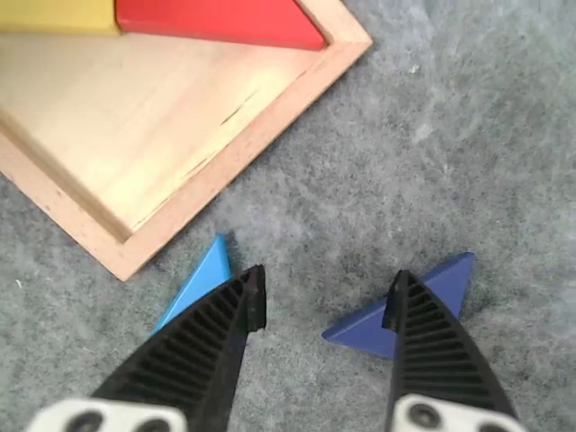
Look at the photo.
Operator: How far is it from the spot at pixel <48, 200> over to the dark blue triangle at <447, 276> in metres?
Robot: 0.148
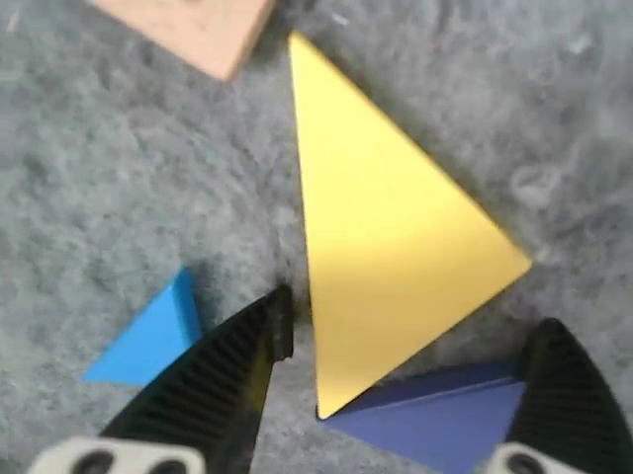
Operator: How far is it from the light blue triangle at <147, 342> over to the spot at pixel <547, 118> in metres?
Robot: 0.105
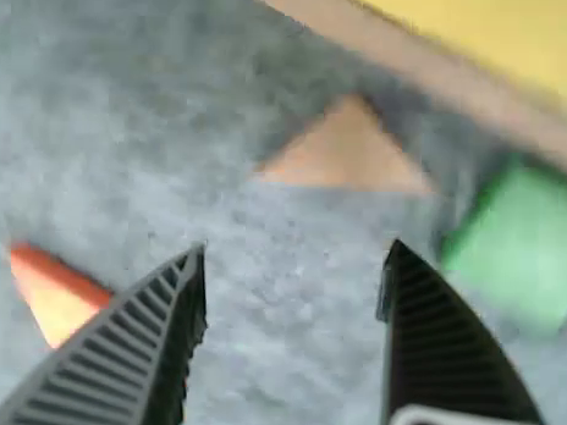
Operator: How far is it from the green square at <534, 242> over to the tan triangle at <345, 149> in metres?
Robot: 0.053
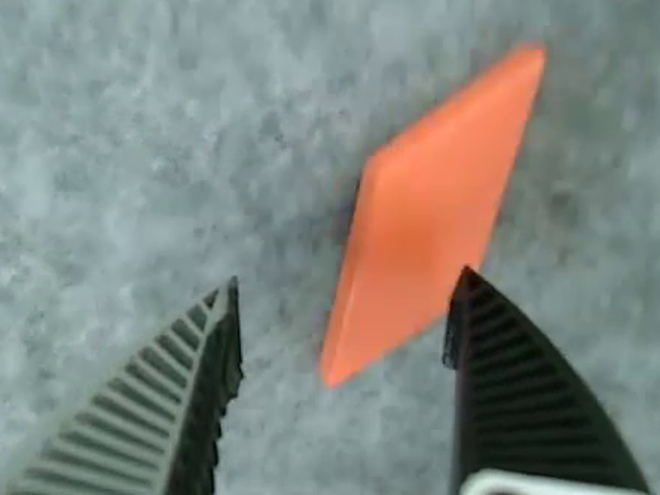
Operator: How far is it from the spot at pixel <553, 98> over to the orange parallelogram at <431, 216> in metres?
Robot: 0.033
